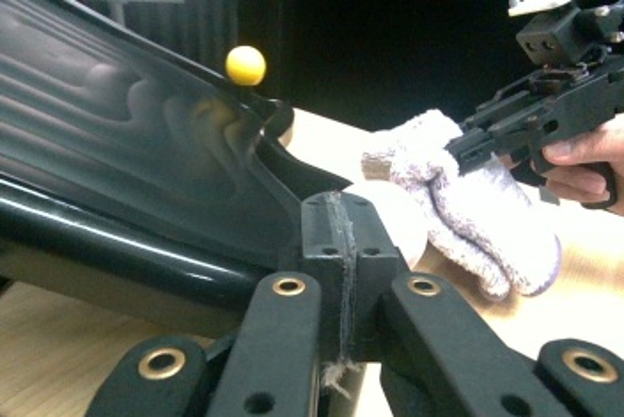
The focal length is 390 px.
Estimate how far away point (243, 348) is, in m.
0.06
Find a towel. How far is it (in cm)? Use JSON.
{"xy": [490, 233], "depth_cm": 25.8}
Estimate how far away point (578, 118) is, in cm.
23.5
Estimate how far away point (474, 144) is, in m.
0.26
